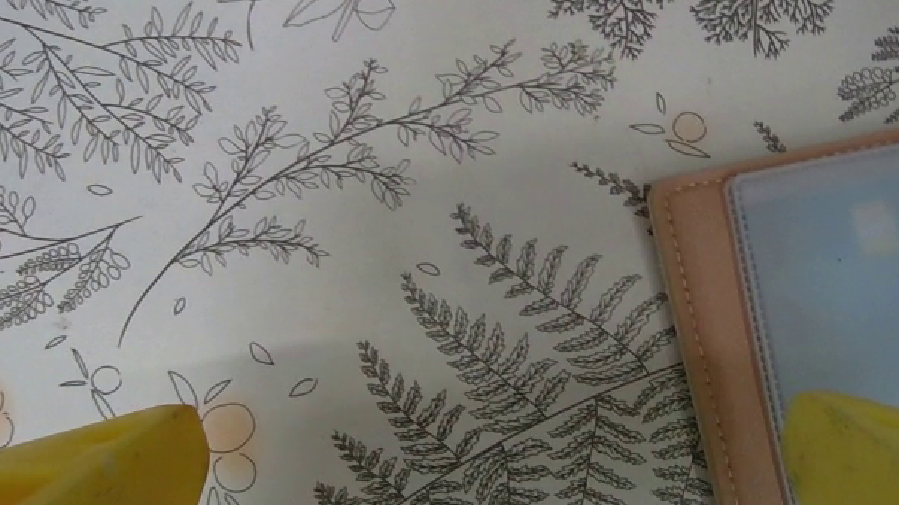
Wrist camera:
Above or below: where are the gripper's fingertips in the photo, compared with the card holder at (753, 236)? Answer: The gripper's fingertips appear below the card holder at (753, 236) in the photo.
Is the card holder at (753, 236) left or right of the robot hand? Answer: Pretty sure it's right.
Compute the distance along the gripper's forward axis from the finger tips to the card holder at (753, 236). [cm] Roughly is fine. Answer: Around 4 centimeters to go.
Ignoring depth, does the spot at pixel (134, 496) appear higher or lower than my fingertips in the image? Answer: In the image, the spot at pixel (134, 496) appears lower than the fingertips.
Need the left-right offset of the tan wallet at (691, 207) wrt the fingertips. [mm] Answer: Best guess: 43 millimeters right.
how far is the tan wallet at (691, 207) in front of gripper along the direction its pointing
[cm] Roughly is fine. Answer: The tan wallet at (691, 207): 4 centimeters.
